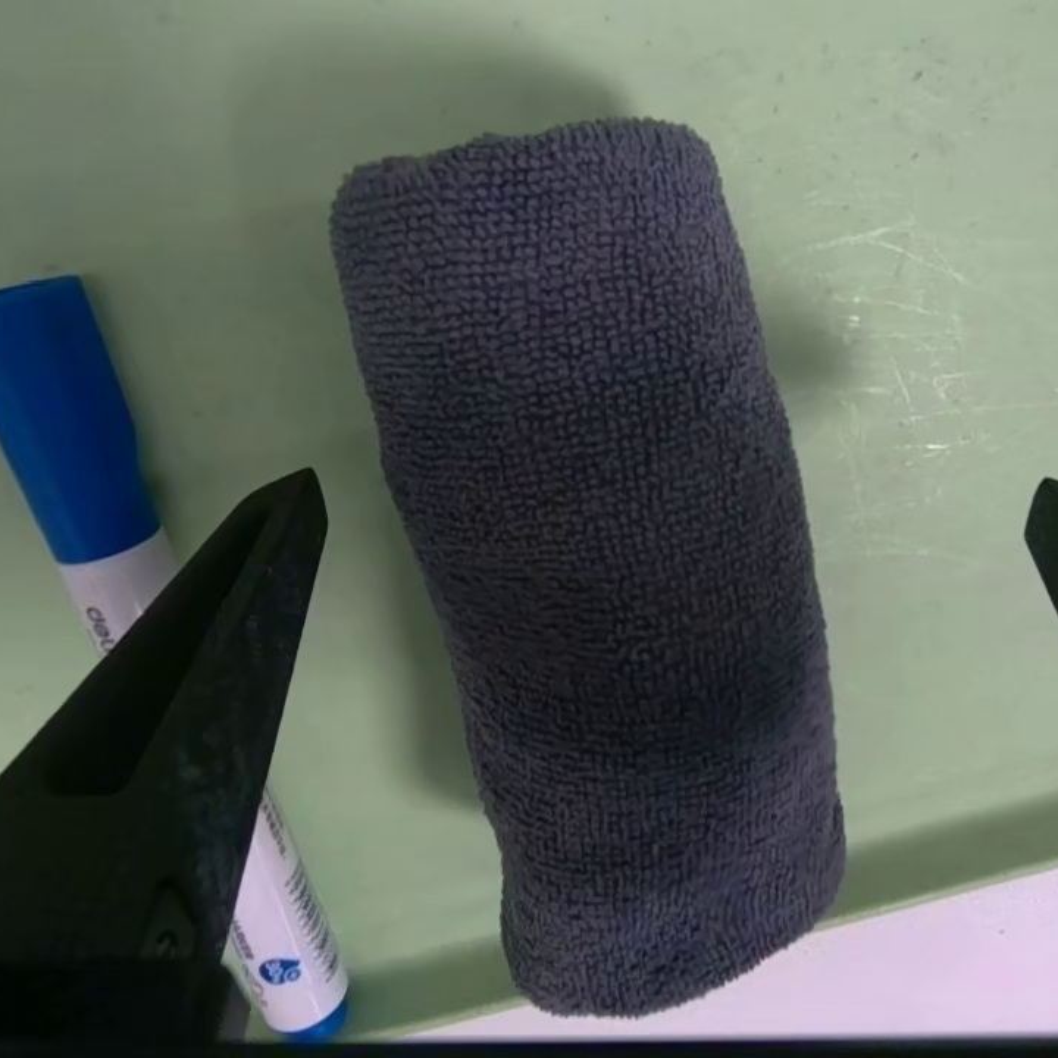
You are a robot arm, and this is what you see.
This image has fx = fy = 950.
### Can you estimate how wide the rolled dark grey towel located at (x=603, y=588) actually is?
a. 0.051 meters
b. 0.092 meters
a.

